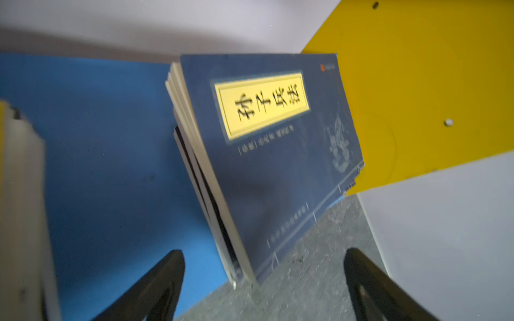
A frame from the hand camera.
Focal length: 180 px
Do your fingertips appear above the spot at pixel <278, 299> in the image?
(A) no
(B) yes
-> (B)
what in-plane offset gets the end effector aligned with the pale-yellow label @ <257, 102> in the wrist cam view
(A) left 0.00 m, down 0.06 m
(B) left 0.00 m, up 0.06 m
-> (B)
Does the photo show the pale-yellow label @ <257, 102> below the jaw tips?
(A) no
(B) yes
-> (A)
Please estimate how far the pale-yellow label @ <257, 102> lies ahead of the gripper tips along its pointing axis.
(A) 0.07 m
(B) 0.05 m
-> (A)
